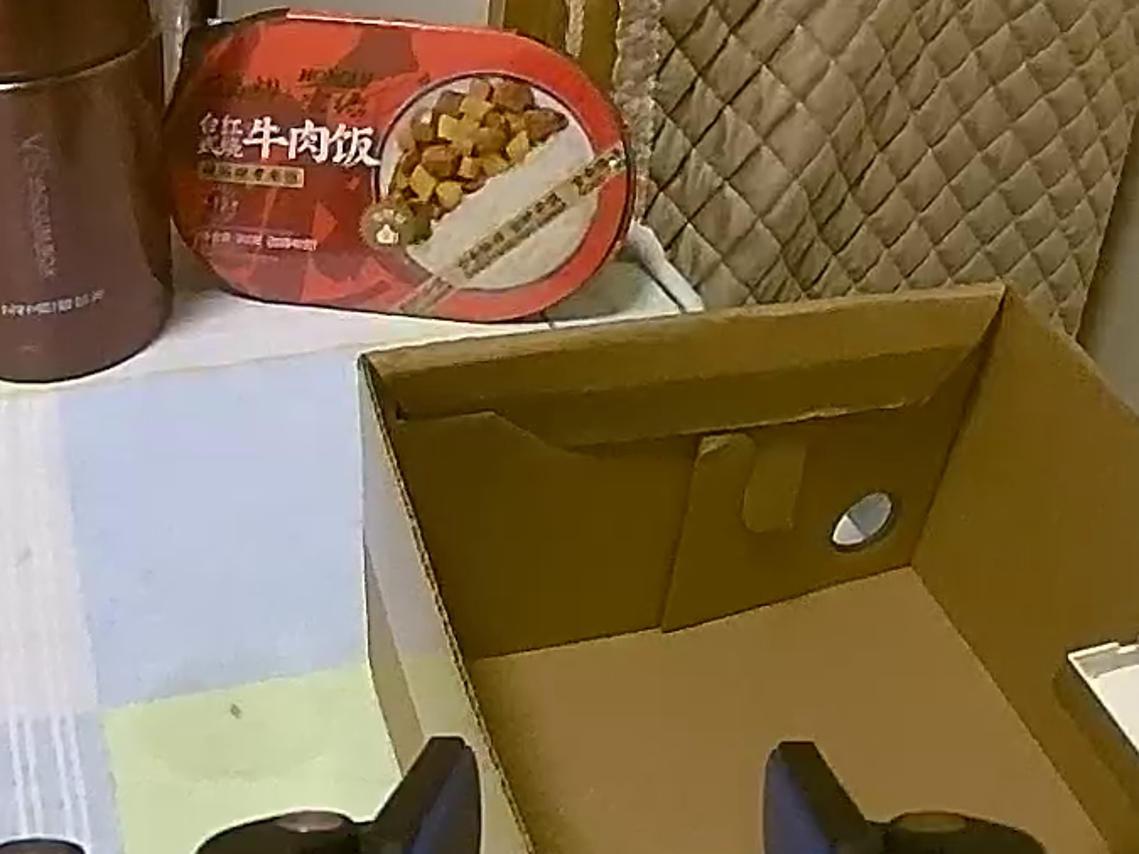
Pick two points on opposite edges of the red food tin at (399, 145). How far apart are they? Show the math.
Actual span ≈ 12.8 cm
Endpoints: (386, 311), (410, 23)
Span in the image = √((410 − 386)² + (311 − 23)²) = 289 px
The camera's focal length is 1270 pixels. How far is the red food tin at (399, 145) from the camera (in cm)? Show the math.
Depth = focal length × actual span ÷ span in the image = 1270 × 12.8 ÷ 289 = 56.2 cm
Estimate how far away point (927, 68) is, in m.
0.700
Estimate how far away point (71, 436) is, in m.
0.471
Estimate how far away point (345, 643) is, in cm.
41.4
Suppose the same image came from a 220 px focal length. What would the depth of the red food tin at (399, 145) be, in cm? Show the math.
Depth = focal length × actual span ÷ span in the image = 220 × 12.8 ÷ 289 = 9.7 cm
